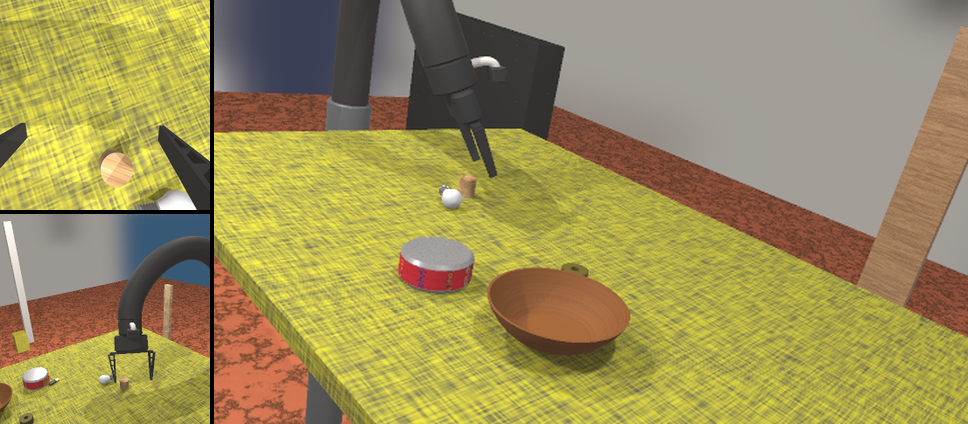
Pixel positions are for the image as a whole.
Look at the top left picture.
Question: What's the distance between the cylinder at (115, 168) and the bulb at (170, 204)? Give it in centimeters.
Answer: My estimate is 5.9 cm.

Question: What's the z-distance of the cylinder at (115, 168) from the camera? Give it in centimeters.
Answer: About 14.9 cm from the camera.

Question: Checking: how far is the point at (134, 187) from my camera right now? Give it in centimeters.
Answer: 17.6 cm from the camera.

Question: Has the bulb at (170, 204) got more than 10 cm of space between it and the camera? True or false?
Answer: true

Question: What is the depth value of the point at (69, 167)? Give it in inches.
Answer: The depth is 6.8 in.

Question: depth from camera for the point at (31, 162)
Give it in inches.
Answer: 6.7 in from the camera.

